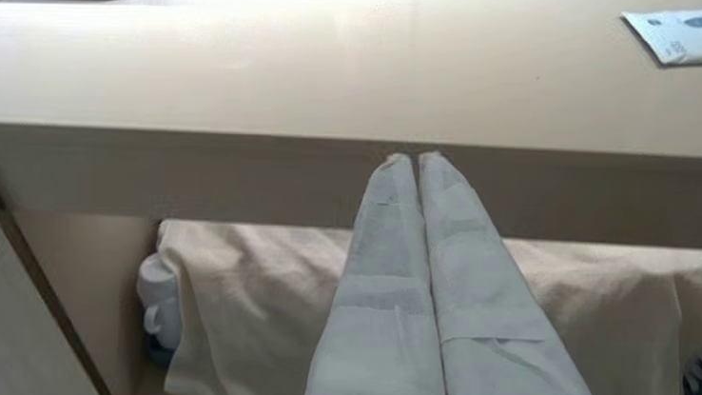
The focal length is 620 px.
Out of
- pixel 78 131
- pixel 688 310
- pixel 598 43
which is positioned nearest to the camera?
pixel 78 131

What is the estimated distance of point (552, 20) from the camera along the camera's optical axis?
61.2 cm

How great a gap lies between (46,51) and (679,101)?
56.2cm

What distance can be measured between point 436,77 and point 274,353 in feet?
1.540

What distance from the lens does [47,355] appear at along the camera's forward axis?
0.729m

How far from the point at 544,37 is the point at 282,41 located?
24.7 centimetres

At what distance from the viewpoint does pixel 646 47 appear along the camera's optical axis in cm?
56.8

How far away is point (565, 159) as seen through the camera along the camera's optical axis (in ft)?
1.503

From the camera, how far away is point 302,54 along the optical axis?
570 mm

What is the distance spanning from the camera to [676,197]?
471 millimetres

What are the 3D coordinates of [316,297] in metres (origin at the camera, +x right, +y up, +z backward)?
(-0.046, -0.130, -0.802)

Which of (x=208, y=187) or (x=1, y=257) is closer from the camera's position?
(x=208, y=187)

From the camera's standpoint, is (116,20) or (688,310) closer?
(116,20)

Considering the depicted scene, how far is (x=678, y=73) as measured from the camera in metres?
0.533

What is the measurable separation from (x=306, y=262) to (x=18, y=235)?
0.338m

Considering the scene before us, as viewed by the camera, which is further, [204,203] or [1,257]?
[1,257]

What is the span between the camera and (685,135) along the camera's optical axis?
0.464 metres

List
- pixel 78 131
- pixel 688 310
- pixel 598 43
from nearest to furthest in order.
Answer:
pixel 78 131
pixel 598 43
pixel 688 310

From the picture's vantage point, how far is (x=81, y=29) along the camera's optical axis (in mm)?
618

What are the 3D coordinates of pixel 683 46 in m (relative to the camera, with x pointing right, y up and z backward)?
(0.299, 0.136, -0.555)

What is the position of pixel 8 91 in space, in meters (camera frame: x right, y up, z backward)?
(-0.294, 0.090, -0.537)

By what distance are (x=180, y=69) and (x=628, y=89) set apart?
385mm

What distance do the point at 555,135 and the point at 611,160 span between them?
0.044 m
